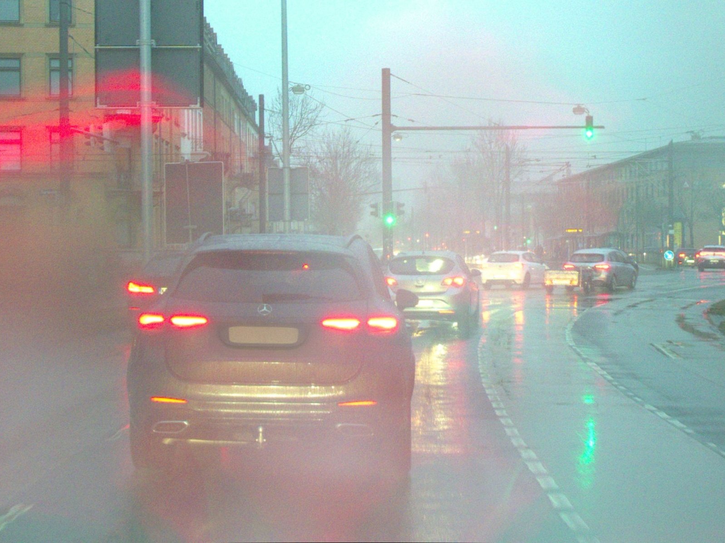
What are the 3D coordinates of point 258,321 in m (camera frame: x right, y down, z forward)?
(-0.62, 0.30, 9.27)

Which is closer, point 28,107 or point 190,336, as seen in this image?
point 190,336

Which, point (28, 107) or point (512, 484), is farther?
point (28, 107)

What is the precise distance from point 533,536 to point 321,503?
126 centimetres

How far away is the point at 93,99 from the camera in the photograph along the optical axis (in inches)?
2832

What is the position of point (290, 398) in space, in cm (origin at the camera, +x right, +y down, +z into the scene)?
(-43, 76, 930)

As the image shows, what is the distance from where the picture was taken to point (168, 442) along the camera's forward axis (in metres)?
9.26

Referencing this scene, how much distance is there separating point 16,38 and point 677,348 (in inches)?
1875

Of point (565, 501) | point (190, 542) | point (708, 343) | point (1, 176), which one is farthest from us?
point (1, 176)

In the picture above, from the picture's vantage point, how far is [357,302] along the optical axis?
366 inches

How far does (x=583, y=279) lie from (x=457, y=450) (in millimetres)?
43485

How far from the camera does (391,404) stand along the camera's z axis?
30.4ft

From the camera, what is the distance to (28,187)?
71434 mm

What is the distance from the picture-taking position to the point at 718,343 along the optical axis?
30.9 m

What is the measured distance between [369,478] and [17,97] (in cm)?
6490

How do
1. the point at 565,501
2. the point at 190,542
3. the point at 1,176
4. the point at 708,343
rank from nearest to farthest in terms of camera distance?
the point at 190,542, the point at 565,501, the point at 708,343, the point at 1,176

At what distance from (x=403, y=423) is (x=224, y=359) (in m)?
1.13

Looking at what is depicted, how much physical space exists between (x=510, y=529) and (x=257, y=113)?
2.86 meters

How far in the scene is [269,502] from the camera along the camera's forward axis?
9176 mm

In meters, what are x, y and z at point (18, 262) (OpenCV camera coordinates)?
(-15.91, -0.43, 71.72)

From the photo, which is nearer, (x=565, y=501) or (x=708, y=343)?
(x=565, y=501)

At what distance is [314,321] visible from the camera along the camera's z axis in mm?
9298

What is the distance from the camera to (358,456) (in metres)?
9.20
